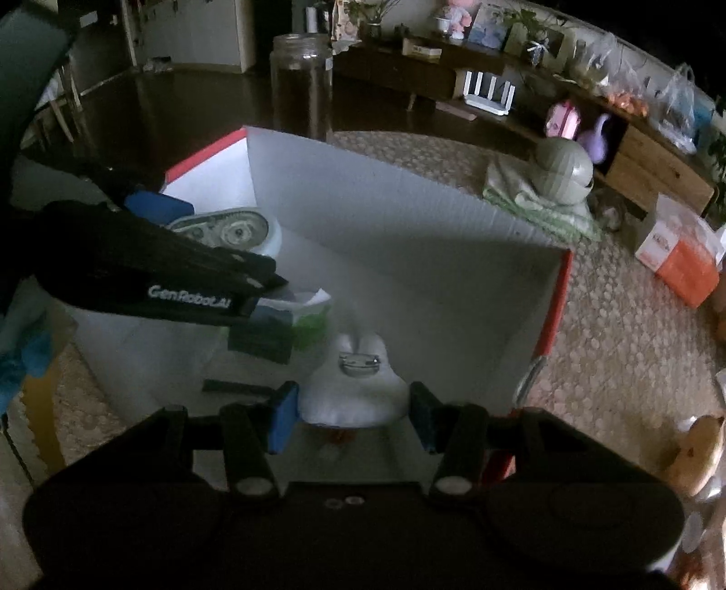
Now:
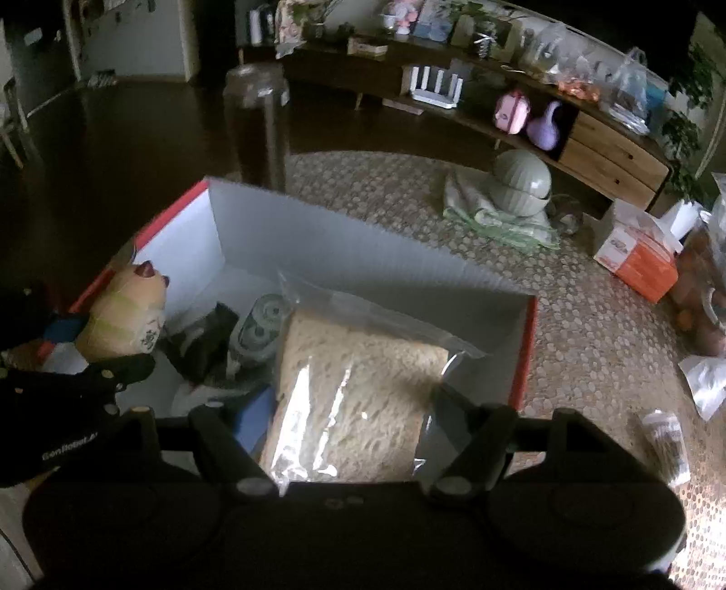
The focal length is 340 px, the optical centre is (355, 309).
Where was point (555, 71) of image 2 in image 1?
[605, 82]
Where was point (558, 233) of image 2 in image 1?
[600, 226]
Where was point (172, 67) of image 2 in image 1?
[228, 58]
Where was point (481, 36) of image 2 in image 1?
[534, 45]
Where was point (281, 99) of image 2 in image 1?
[325, 64]
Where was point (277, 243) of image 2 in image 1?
[309, 193]
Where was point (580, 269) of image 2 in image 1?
[621, 263]
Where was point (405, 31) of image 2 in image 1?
[459, 35]
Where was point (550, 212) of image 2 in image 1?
[592, 205]
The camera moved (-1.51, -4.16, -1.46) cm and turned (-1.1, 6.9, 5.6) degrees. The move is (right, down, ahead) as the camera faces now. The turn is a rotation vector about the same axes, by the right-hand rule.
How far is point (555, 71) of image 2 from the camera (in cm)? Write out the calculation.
Match in image 1: (605, 82)
Lens distortion: too large to triangulate
Depth by eye: about 98.4 cm
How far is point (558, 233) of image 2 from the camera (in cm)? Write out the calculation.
Match in image 1: (600, 226)
Lens distortion: too large to triangulate
Depth by eye: about 41.2 cm
